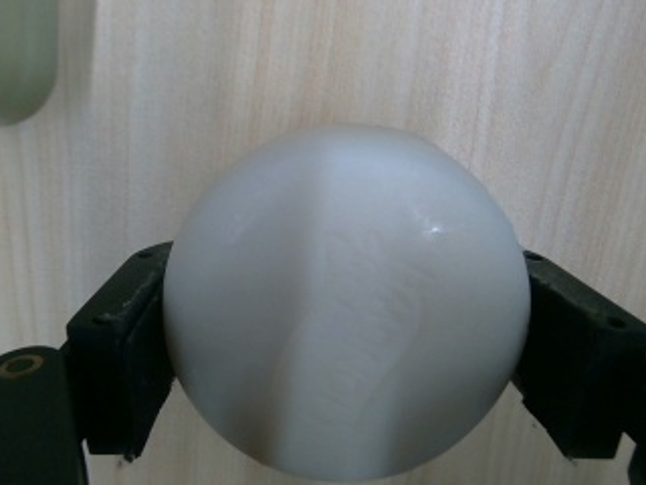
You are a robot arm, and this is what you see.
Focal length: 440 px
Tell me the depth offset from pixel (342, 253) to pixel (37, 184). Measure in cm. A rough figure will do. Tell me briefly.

Looks like 6cm.

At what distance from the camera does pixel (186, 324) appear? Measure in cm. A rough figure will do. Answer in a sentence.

It's roughly 7cm from the lens.

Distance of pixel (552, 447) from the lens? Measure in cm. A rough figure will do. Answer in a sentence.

The depth is 16cm.

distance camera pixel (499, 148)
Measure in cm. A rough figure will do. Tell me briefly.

Looks like 14cm.

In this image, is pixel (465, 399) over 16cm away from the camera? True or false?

false

